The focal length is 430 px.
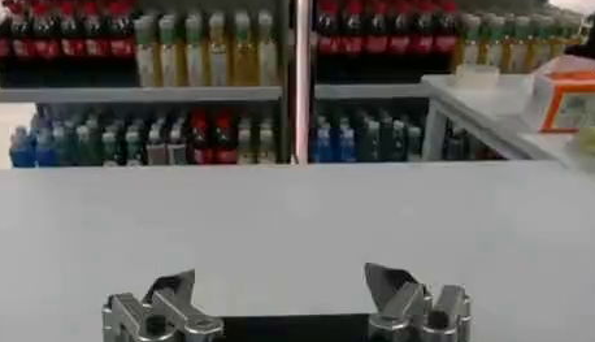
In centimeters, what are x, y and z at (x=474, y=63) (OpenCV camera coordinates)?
(54.7, -33.3, 137.4)

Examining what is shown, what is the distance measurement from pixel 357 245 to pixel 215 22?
1009 mm

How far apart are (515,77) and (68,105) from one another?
145.0cm

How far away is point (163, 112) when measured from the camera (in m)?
1.535

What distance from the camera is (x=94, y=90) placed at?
49.25 inches

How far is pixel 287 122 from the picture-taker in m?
1.296

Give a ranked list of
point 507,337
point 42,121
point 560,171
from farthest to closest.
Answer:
point 42,121, point 560,171, point 507,337

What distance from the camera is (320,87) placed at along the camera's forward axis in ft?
4.327

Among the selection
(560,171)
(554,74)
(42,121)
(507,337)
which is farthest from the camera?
(42,121)

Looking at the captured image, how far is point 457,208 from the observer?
51.7 centimetres

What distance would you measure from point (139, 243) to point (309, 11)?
870 millimetres

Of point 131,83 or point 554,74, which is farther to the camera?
point 131,83

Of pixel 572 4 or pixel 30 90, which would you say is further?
pixel 572 4

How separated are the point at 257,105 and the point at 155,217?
3.608 feet

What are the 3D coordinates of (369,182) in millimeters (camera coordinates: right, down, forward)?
(95, 16, 578)

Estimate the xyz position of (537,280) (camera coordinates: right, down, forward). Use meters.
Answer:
(0.218, 0.100, 0.399)

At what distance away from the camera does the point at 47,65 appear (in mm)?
1255

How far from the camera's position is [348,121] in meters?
1.517

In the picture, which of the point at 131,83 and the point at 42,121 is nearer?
the point at 131,83

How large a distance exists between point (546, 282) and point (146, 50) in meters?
1.186

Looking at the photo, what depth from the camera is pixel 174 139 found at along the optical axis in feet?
4.454

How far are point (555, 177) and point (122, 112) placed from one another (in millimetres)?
1362

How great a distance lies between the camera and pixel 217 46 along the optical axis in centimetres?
127.2
